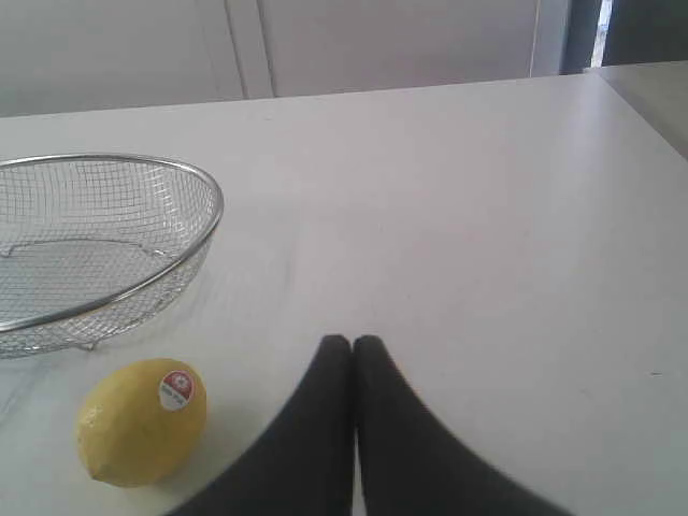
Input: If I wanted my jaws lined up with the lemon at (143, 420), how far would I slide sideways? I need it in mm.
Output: left: 93 mm
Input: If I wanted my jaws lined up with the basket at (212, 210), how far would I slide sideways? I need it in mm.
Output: left: 90 mm
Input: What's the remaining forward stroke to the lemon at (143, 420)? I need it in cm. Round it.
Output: 10 cm
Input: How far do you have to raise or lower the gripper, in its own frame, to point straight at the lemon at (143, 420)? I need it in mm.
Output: down: 93 mm
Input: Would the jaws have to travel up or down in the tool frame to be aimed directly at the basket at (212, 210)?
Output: down
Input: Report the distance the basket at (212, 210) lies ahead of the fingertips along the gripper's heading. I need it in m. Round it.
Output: 0.25 m
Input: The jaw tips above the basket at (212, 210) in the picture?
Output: no
